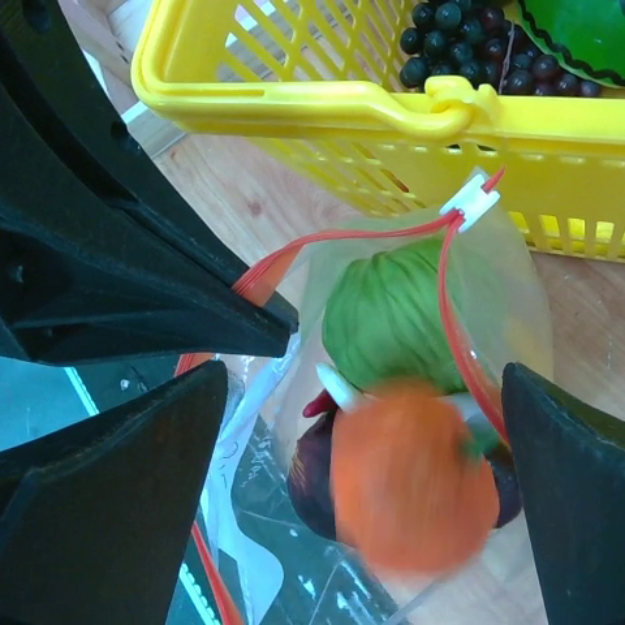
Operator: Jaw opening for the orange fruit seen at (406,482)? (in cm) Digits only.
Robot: 7
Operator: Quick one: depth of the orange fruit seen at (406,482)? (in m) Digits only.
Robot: 0.19
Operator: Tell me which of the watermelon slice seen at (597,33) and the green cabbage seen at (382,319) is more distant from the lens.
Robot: watermelon slice
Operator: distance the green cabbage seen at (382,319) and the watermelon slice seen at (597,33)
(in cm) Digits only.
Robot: 27
